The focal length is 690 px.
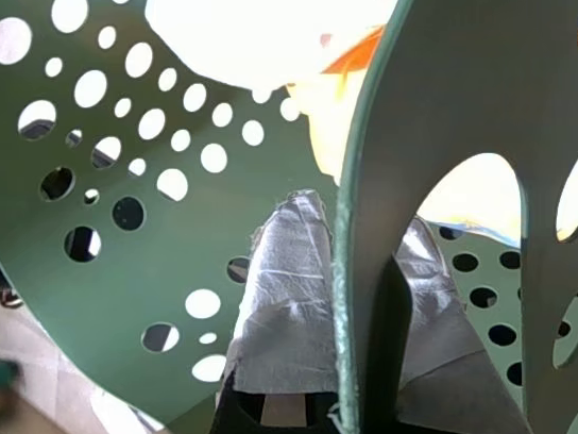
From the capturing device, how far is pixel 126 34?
265mm

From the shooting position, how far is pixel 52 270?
26.2cm

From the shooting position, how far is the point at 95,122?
10.34 inches

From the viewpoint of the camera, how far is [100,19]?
0.254 meters

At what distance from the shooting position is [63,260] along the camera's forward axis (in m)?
0.265

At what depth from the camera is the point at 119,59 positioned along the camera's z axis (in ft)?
0.869

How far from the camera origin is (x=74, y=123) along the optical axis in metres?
0.257

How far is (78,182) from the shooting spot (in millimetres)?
263

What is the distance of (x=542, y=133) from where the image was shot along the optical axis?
0.123 metres
